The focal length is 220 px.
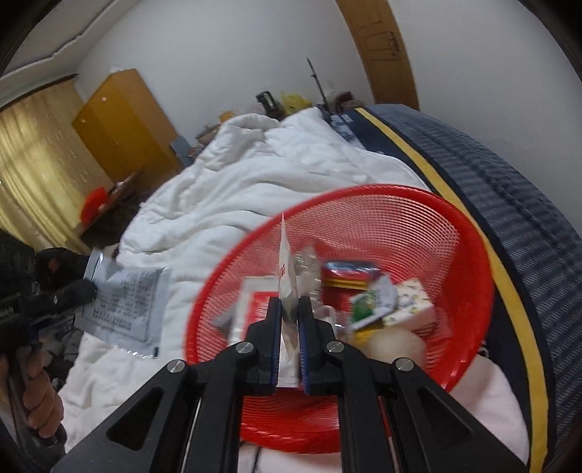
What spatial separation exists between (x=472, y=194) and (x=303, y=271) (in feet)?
1.702

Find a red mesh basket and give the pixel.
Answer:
(418,218)

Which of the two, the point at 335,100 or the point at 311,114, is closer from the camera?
the point at 311,114

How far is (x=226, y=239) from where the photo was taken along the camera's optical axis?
0.405m

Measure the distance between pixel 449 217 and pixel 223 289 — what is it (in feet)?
0.968

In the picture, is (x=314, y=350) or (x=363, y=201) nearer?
(x=314, y=350)

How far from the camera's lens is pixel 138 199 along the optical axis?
5.785ft

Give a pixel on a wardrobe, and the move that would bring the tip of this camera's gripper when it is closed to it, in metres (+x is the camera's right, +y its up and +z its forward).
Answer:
[119,124], offset (-1.764, 1.289, 1.437)

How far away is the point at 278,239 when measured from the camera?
0.344 m

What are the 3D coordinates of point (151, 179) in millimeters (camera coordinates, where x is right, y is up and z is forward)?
(-1530, 724, 2075)

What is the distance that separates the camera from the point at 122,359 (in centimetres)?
32.7

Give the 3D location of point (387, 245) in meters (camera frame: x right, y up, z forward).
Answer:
(0.135, -0.001, 0.285)

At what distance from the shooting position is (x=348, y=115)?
3.724ft

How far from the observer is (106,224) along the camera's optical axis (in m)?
1.765

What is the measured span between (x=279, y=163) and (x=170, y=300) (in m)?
0.429

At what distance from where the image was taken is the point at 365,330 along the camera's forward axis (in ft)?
0.665

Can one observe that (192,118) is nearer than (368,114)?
No

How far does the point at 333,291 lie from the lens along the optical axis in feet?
1.006

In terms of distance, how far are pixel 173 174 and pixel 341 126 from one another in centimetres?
185.5
